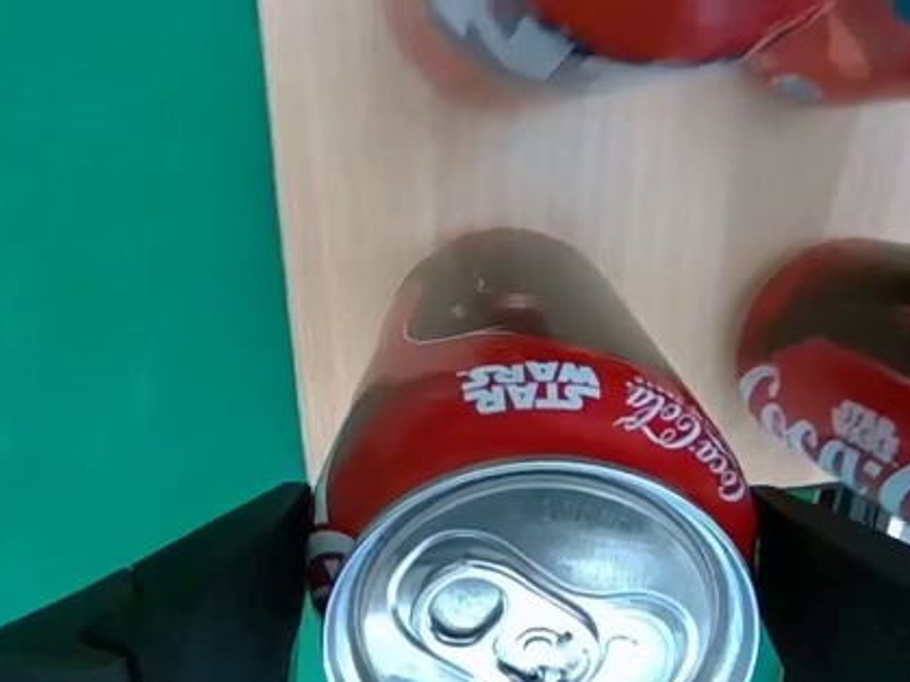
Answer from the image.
> Guess how far the red Coca-Cola can at (535, 541) is from the lens. (Unit: centimetres)
9.1 centimeters from the camera.
